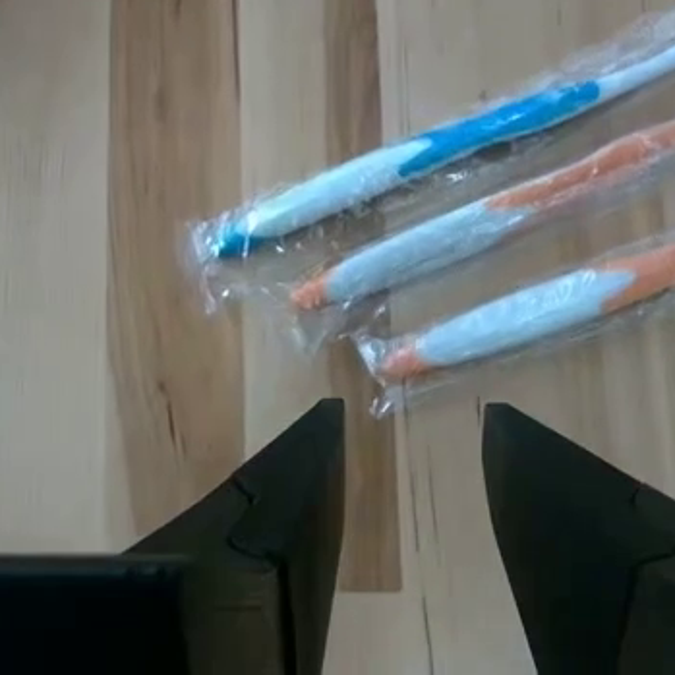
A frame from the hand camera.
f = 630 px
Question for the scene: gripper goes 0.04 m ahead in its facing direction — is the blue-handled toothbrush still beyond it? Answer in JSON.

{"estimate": true}

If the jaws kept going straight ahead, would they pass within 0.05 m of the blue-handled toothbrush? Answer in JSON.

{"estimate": true}

